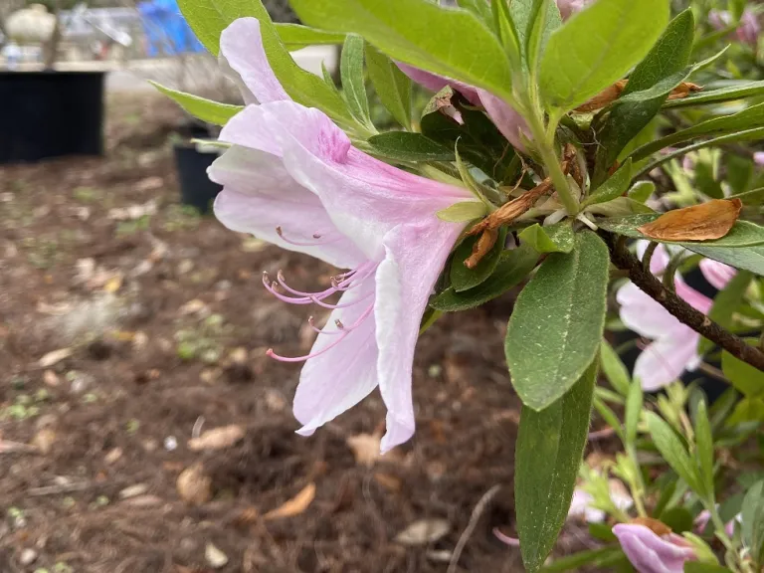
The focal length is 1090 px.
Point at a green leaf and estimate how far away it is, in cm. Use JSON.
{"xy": [550, 466], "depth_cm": 20.9}
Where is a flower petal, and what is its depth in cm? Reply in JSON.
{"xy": [406, 311], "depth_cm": 19.2}
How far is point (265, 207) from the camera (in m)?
0.217
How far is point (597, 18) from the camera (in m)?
0.166
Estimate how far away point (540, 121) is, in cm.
19.0
